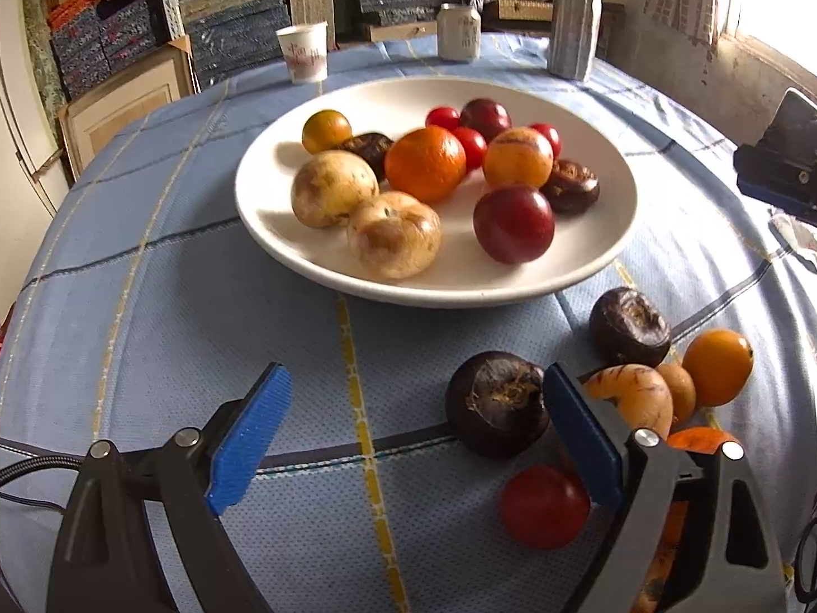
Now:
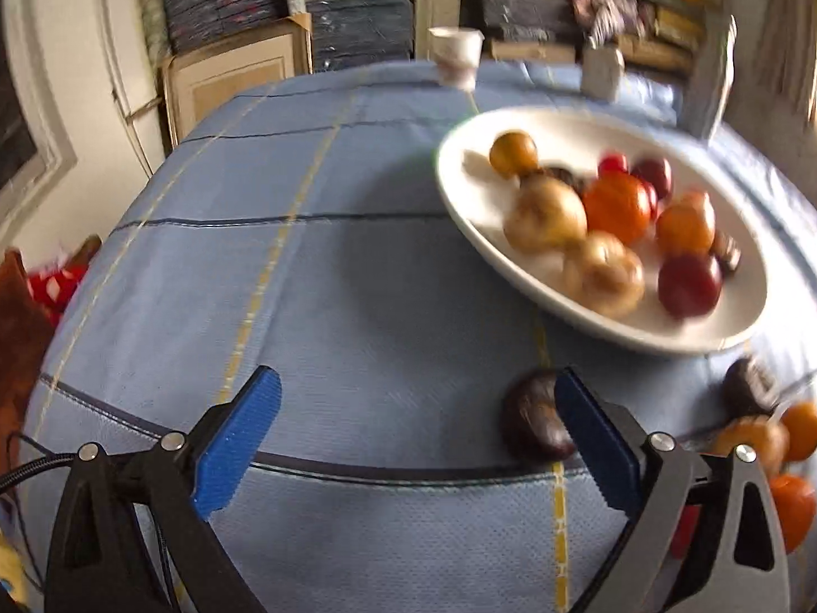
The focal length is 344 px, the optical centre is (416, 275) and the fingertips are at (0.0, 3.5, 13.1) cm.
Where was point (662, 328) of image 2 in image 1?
[489, 277]
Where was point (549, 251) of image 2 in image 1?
[342, 222]
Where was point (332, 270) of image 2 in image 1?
[170, 287]
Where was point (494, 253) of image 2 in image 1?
[265, 239]
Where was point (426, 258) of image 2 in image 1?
[244, 257]
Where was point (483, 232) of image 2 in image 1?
[271, 220]
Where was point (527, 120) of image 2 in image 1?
[350, 96]
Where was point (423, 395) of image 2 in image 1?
[235, 389]
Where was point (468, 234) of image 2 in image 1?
[247, 226]
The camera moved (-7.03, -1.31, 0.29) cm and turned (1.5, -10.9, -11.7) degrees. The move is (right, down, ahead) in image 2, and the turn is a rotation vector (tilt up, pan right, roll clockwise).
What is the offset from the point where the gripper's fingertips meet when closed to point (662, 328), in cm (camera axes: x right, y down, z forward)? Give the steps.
In image 1: (489, 277)
Lens distortion: too large to triangulate
Estimated depth ≈ 15.0 cm
Right of the camera ≈ 13.3 cm
Down from the camera ≈ 2.9 cm
Offset = (right, down, depth) - fingertips = (13.3, 2.9, 15.0) - (0.0, 3.5, 13.1) = (13.3, -0.6, 1.9) cm
Would closing now pinch that exact spot? no
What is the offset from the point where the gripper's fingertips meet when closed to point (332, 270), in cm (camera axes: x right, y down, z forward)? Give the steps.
In image 1: (170, 287)
Lens distortion: too large to triangulate
Estimated depth ≈ 20.2 cm
Right of the camera = (x - centre x) · depth / focal length = (332 - 416) · 20.2 / 344 = -4.9 cm
Down from the camera = (y - centre y) · depth / focal length = (270 - 275) · 20.2 / 344 = -0.3 cm
Offset = (right, down, depth) - fingertips = (-4.9, -0.3, 20.2) - (0.0, 3.5, 13.1) = (-4.9, -3.8, 7.1) cm
Would closing now pinch that exact spot? no
